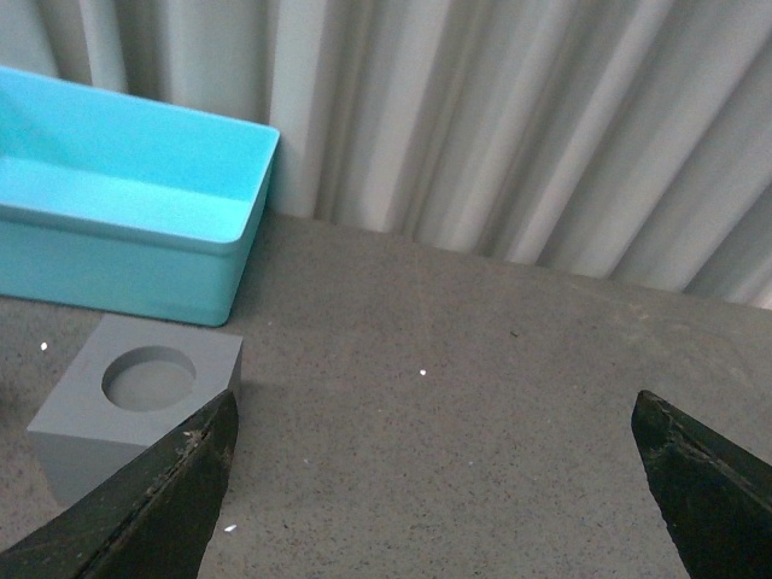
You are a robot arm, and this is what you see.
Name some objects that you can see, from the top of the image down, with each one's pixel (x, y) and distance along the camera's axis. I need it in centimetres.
turquoise bin: [109, 200]; 52.6 cm
gray block: [133, 381]; 28.9 cm

